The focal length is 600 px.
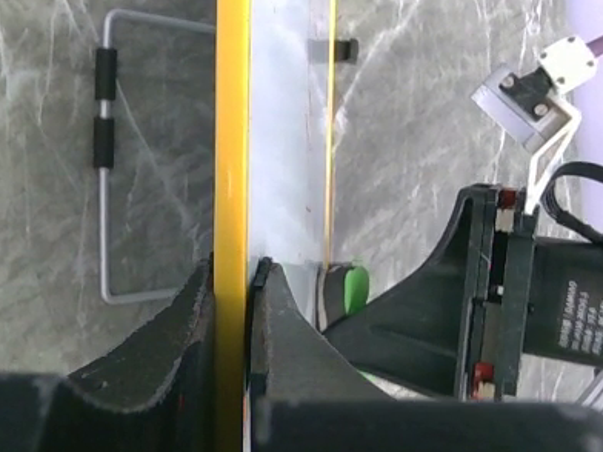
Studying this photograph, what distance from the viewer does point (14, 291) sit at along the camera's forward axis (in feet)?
0.925

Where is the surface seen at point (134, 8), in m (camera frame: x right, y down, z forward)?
(-0.088, -0.115, 0.308)

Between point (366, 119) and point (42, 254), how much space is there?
0.819 feet

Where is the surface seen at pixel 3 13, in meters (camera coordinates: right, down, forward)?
(-0.137, -0.098, 0.264)

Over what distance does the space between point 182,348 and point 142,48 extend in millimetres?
259

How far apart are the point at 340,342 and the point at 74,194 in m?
0.155

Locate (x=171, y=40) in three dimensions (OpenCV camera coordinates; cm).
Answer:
(-7.2, -10.3, 32.5)

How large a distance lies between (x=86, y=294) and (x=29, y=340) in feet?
0.116

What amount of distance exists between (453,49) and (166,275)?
317 millimetres

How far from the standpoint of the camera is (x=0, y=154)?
0.271 m

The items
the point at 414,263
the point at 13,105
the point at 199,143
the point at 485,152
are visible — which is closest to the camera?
the point at 13,105

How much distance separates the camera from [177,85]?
0.331 meters

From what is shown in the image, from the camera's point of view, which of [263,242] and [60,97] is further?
[60,97]

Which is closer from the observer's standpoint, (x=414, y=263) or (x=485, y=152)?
(x=414, y=263)

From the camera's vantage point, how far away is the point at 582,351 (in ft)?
0.881

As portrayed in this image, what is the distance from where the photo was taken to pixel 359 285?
32.9cm

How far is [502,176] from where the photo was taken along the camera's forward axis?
1.912ft

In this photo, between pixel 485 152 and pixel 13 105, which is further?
pixel 485 152

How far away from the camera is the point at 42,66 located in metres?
0.279

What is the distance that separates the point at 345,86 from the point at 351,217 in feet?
0.307

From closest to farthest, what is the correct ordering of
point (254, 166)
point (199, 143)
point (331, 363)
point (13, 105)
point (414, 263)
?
point (331, 363) → point (254, 166) → point (13, 105) → point (199, 143) → point (414, 263)

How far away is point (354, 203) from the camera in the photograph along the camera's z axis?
442 millimetres

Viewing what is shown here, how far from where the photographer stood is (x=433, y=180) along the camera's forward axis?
1.657 feet
